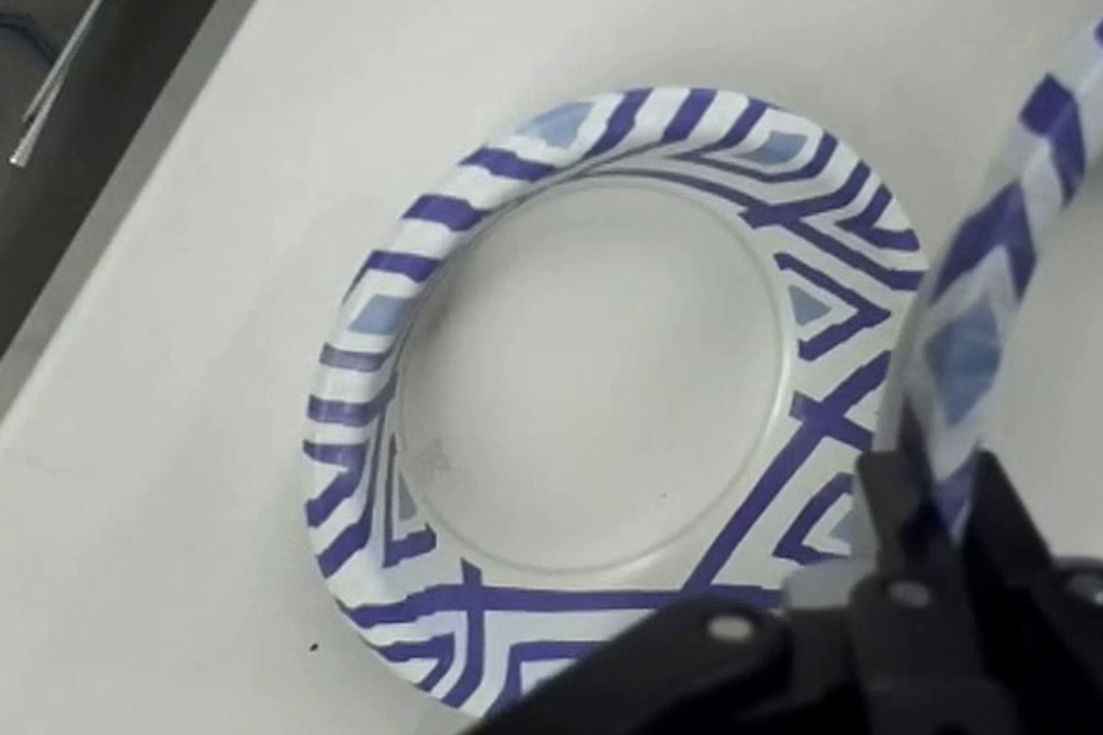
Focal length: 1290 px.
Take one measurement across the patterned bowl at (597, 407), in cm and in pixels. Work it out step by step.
Actual size ≈ 13.9 cm
Opposite edges: (313, 491), (918, 254)
Size in pixels = sqrt((918 - 313)^2 + (491 - 254)^2) = 650 px
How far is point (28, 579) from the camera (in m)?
0.275
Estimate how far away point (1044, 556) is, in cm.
13.8
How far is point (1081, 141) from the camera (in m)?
0.159
